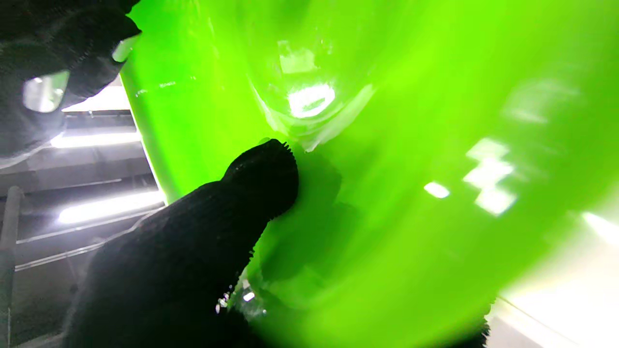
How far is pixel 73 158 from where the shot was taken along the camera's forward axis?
8.603 ft

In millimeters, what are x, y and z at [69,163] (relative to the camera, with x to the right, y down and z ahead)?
(-2320, -216, 2611)

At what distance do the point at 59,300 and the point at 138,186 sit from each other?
1.25 m

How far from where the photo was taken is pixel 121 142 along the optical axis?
2877 millimetres

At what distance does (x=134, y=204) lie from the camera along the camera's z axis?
2.88m

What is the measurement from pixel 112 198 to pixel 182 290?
340.9 centimetres

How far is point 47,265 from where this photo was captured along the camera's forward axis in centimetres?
230.4

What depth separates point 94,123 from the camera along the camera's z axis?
2.70m

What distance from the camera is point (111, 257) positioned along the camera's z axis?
0.06m

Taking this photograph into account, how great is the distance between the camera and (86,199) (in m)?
2.67

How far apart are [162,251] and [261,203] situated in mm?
30

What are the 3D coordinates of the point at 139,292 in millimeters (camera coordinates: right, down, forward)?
(-32, 21, 52)

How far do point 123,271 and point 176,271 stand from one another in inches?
0.40

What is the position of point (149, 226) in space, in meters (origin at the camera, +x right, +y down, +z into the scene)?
(-0.036, 0.010, 0.062)

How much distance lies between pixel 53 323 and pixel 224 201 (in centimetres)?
326.5

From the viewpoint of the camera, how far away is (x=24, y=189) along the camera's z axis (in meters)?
2.43

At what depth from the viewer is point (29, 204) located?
7.798 ft

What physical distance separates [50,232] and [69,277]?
1.476 ft
